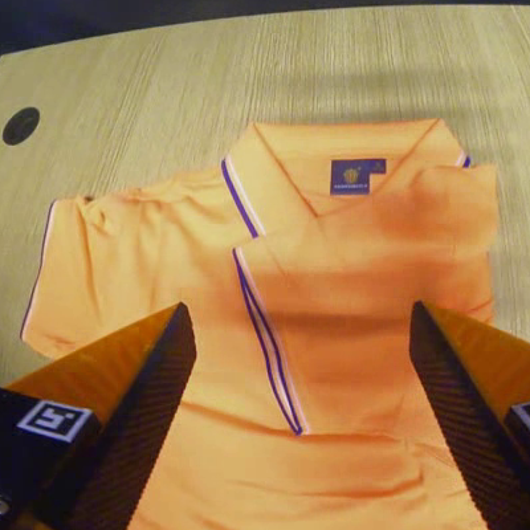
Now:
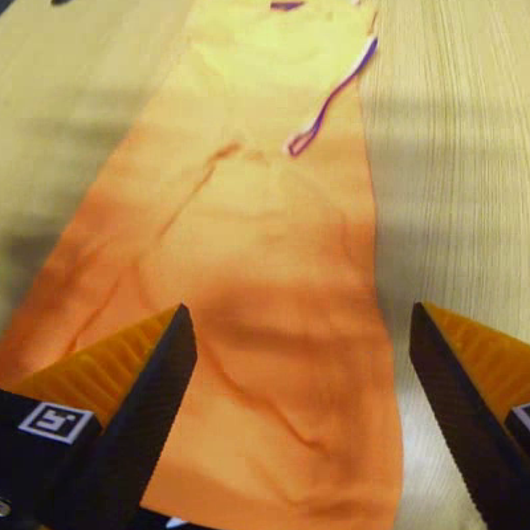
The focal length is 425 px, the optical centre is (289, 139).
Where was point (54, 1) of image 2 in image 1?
[8, 136]
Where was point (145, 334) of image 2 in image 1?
on the gripper
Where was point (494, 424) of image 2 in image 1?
on the gripper
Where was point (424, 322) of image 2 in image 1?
on the gripper
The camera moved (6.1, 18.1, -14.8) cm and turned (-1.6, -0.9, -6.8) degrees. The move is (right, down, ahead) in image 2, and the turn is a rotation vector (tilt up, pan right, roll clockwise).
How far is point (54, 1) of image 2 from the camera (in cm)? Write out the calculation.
In image 1: (8, 136)
Lens distortion: too large to triangulate
Depth by eye ≈ 56.3 cm
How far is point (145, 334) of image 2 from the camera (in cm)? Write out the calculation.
In image 1: it moves with the camera, so can't triangulate
Depth by eye ≈ 12.3 cm
